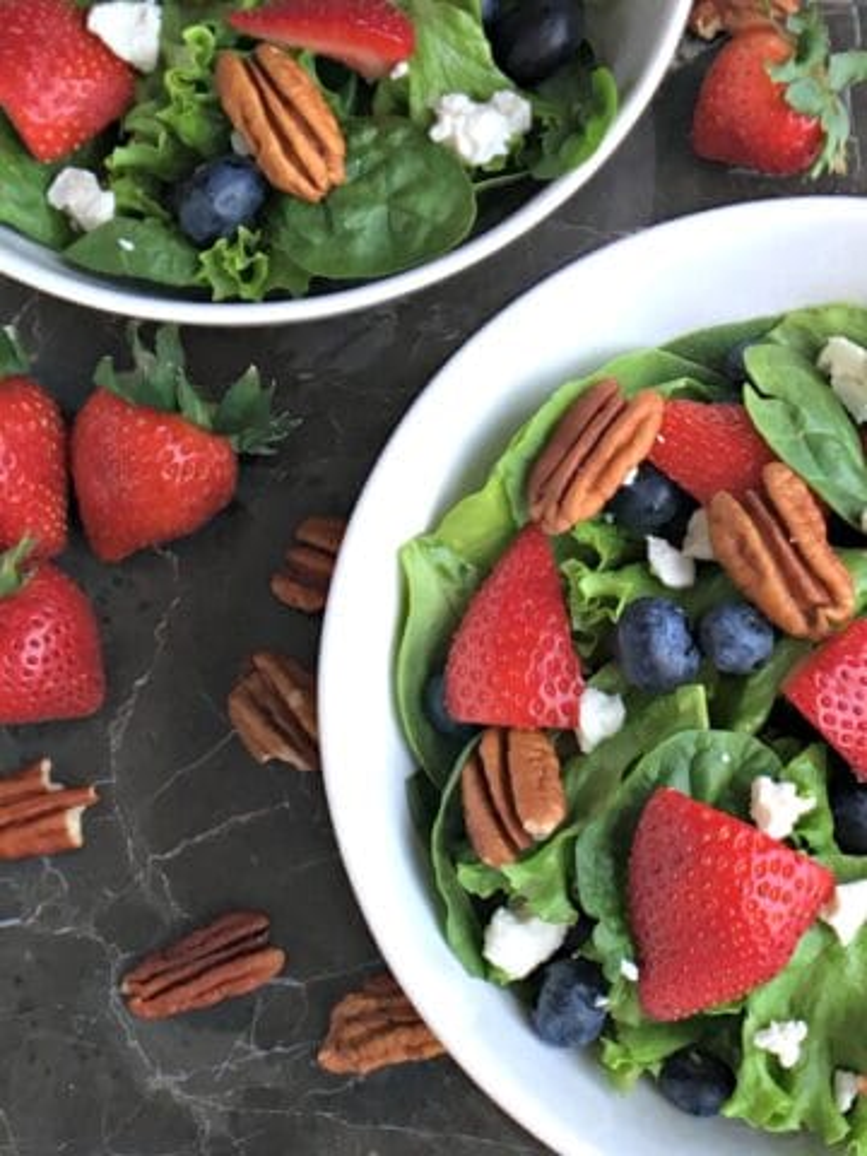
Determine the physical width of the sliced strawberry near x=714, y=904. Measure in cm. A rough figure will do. I'd estimate 3 centimetres.
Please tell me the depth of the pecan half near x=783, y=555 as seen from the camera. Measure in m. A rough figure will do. I'd estimate 0.49 metres.
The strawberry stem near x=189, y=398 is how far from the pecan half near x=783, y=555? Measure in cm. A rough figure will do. 12 centimetres or so.
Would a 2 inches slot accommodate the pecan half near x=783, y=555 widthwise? yep
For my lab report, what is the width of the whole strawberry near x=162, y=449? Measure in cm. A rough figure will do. That'd be about 3 centimetres.
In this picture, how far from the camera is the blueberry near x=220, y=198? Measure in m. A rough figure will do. Its depth is about 0.52 metres.
